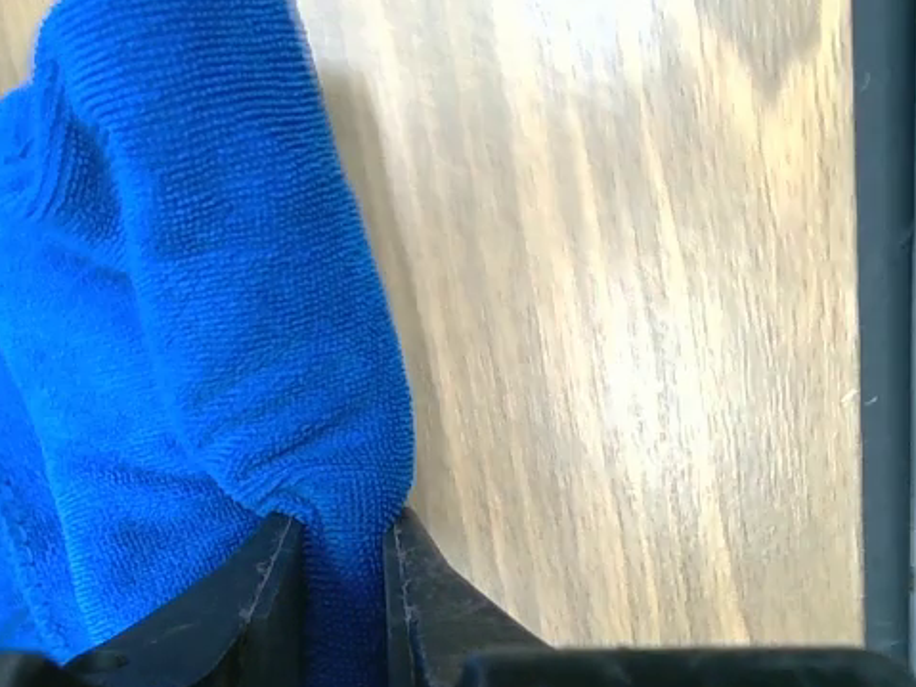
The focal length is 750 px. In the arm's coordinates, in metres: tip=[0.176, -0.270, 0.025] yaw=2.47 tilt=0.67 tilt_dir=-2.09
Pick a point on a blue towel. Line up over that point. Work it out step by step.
Blue towel: pixel (50, 377)
Spot straight below the gripper: (347, 517)
Error right in the image ≈ -0.057 m
Error up in the image ≈ 0.027 m
Image right, in the arm's axes = (cos(yaw), sin(yaw)) = (cos(2.47), sin(2.47)) = (-0.783, 0.622)
Image up, in the arm's axes = (-sin(yaw), cos(yaw)) = (-0.622, -0.783)
Move = error right · image right + error up · image up = -0.057 · (-0.783, 0.622) + 0.027 · (-0.622, -0.783) = (0.028, -0.057) m
Goal = tip + move = (0.176, -0.270) + (0.028, -0.057) = (0.204, -0.327) m
Distance to move = √(0.028² + (-0.057)²) = 0.064 m
Lined up already (within 0.02 m)? 0.064 ≥ 0.02, so no
